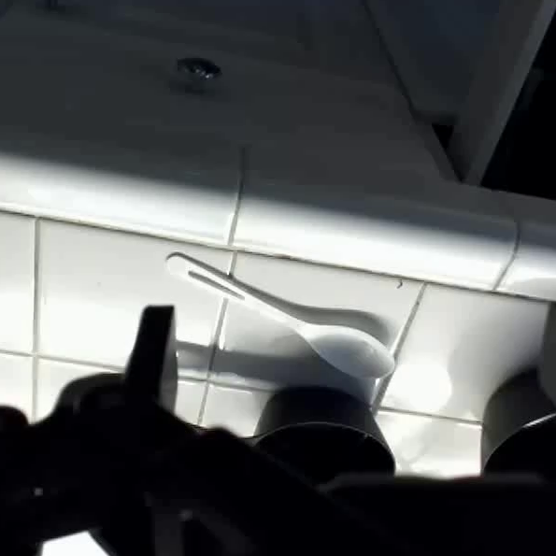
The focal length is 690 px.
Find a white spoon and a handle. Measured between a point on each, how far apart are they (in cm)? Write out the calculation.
White spoon: pixel (344, 334), depth ≈ 40.9 cm
Handle: pixel (186, 268), depth ≈ 39.1 cm
Gap in the image plane ≈ 10.1 cm
Depth gap = 40.9 - 39.1 = 1.8 cm
Distance = √(gap in the image plane² + depth gap²) = √(10.1² + 1.8²) = 10.3 cm
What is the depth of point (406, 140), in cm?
48.6
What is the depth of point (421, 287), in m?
0.40
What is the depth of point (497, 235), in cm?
37.9
